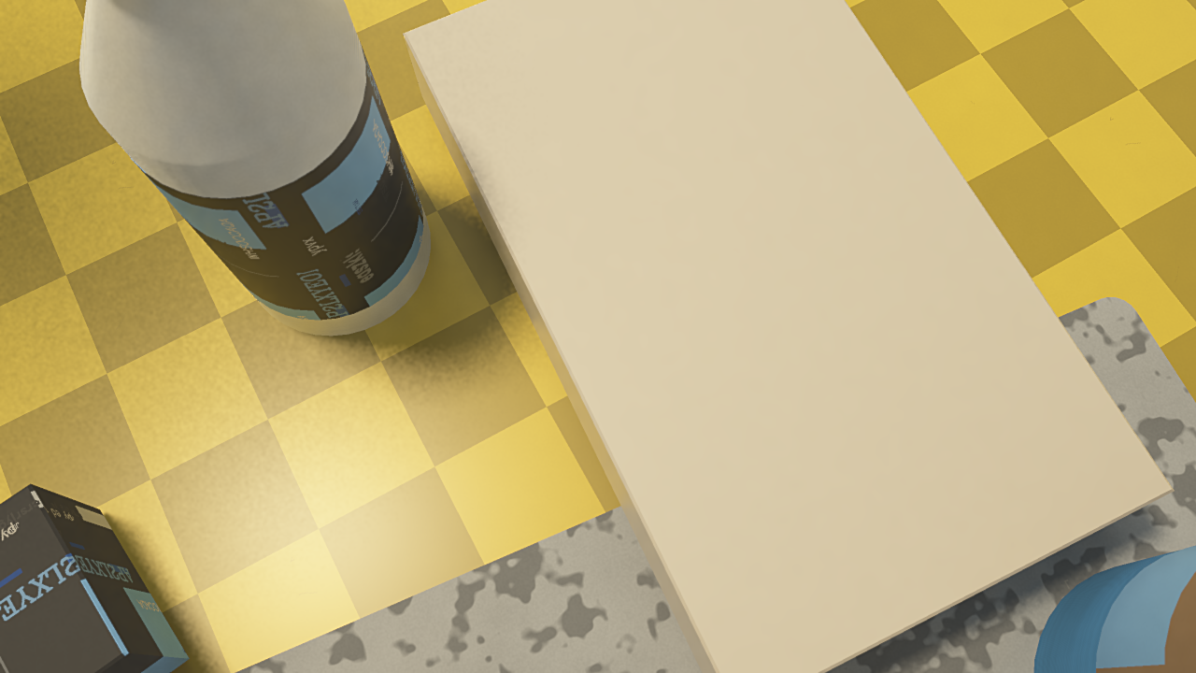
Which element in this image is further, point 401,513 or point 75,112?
point 75,112

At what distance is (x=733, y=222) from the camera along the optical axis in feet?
0.987

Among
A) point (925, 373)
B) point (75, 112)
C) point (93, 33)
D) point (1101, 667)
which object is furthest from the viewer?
point (75, 112)

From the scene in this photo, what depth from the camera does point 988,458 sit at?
0.908ft

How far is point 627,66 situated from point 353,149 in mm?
103

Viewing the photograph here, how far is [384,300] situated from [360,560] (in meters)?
0.080

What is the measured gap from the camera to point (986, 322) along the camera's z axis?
0.290 m

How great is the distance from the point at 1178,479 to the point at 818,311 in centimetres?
12.7

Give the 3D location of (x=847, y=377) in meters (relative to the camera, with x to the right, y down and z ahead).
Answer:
(0.069, 0.011, 0.285)

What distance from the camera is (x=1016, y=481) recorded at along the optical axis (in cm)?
27.5

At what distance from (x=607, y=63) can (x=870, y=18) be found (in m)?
0.113

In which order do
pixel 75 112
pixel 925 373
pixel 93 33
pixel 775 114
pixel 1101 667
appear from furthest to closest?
pixel 75 112, pixel 775 114, pixel 925 373, pixel 1101 667, pixel 93 33

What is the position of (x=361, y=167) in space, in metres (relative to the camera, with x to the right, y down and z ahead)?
(-0.060, -0.043, 0.261)

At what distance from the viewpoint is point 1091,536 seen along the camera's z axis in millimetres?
307

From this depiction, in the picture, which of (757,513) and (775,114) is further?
(775,114)

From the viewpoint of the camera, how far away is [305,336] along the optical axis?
0.333 meters

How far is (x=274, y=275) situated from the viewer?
0.936ft

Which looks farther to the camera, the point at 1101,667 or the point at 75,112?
the point at 75,112

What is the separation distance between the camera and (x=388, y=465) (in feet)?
1.045

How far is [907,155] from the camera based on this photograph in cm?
30.8

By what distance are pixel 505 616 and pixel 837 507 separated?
0.102 m

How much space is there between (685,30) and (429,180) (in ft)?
0.327

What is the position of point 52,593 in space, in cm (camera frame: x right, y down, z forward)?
(-14.1, 6.6, 26.4)
